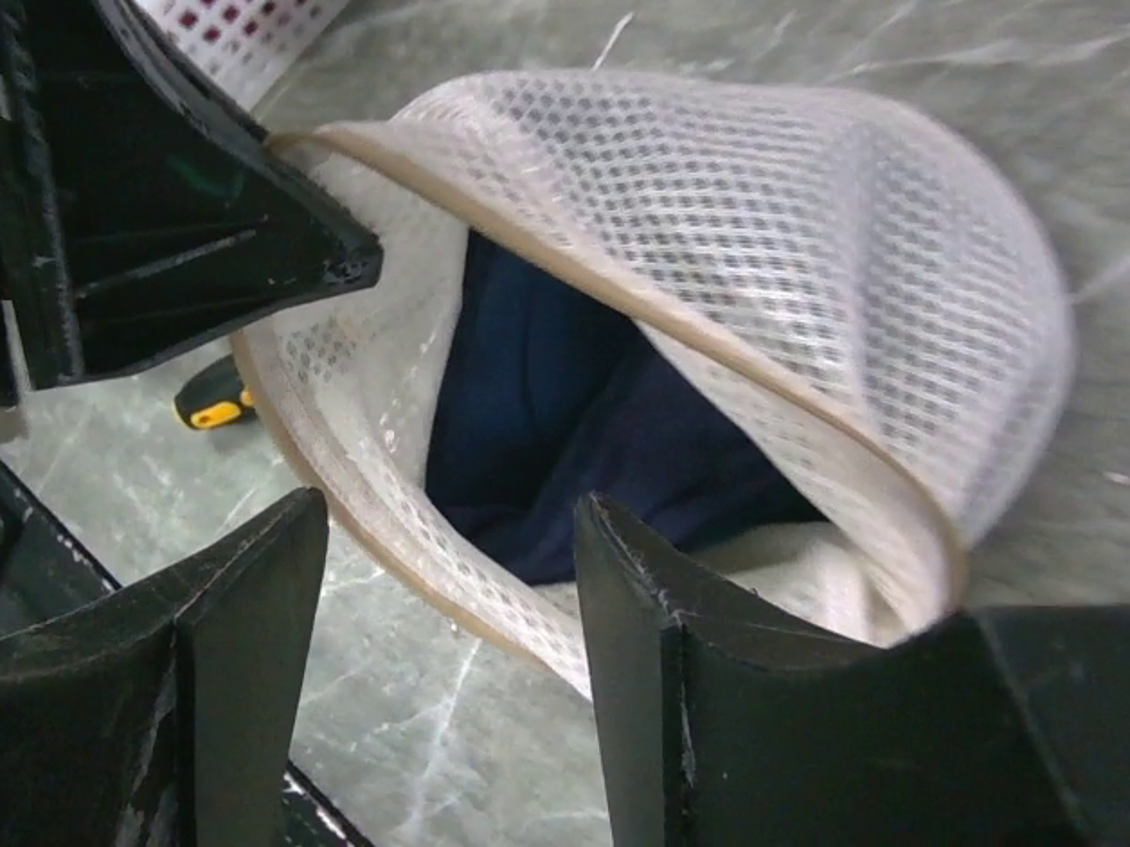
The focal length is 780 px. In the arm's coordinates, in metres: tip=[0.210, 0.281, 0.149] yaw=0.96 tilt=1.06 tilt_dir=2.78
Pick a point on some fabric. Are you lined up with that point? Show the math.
Fabric: at (574, 419)
Spot straight below the gripper: (560, 513)
Gap right in the image ≈ 0.000 m
Gap up in the image ≈ 0.027 m
Image right, in the arm's axes = (cos(yaw), sin(yaw)) = (cos(0.96), sin(0.96)) = (0.574, 0.819)
Image up, in the arm's axes = (-sin(yaw), cos(yaw)) = (-0.819, 0.574)
Move = gap right · image right + gap up · image up = 0.000 · (0.574, 0.819) + 0.027 · (-0.819, 0.574) = (-0.022, 0.015) m
New position = tip + move = (0.210, 0.281) + (-0.022, 0.015) = (0.188, 0.296) m
Distance to move = √((-0.022)² + 0.015²) = 0.027 m
Lined up (within 0.02 m)? 0.027 ≥ 0.02, so no
